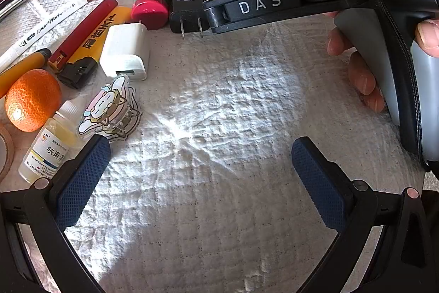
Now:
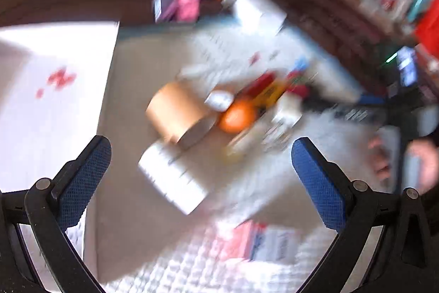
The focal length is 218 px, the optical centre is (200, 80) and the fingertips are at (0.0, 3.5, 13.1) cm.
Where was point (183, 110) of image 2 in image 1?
out of view
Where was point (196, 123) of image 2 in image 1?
out of view
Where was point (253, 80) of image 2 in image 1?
[76, 27]
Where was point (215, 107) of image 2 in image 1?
out of view
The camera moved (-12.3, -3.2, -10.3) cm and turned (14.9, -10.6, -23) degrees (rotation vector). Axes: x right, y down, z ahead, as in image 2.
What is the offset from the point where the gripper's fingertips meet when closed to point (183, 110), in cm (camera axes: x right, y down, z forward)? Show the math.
In image 1: out of view, so can't triangulate
Estimated depth ≈ 18.2 cm
Right of the camera = (x − centre x) × depth ÷ focal length = (183 − 200) × 18.2 ÷ 218 = -1.4 cm
Down from the camera = (y − centre y) × depth ÷ focal length = (110 − 80) × 18.2 ÷ 218 = 2.5 cm
Offset = (right, down, depth) − fingertips = (-1.4, 2.5, 18.2) − (0.0, 3.5, 13.1) = (-1.4, -1.0, 5.1) cm
Between the fingers? no
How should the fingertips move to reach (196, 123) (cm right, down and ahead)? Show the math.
In image 1: out of view, so can't triangulate
Estimated depth ≈ 17.8 cm
Right of the camera = (x − centre x) × depth ÷ focal length = (196 − 200) × 17.8 ÷ 218 = -0.3 cm
Down from the camera = (y − centre y) × depth ÷ focal length = (123 − 80) × 17.8 ÷ 218 = 3.5 cm
Offset = (right, down, depth) − fingertips = (-0.3, 3.5, 17.8) − (0.0, 3.5, 13.1) = (-0.3, 0.0, 4.7) cm
Between the fingers? no
